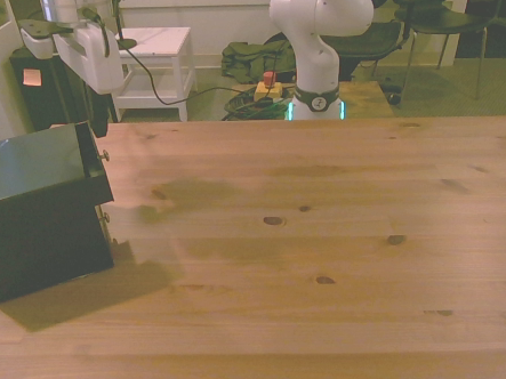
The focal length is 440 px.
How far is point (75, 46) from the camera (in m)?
0.592
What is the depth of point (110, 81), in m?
0.551
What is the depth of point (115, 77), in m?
0.553
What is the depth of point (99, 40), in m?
0.531
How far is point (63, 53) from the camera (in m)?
0.657
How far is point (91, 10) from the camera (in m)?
0.559
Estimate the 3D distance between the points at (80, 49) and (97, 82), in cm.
6.6
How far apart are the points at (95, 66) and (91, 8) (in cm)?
8.2
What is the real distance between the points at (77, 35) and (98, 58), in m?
0.056
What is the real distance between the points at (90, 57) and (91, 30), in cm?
3.3
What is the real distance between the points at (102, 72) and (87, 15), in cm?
7.2
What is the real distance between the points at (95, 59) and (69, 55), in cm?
12.2
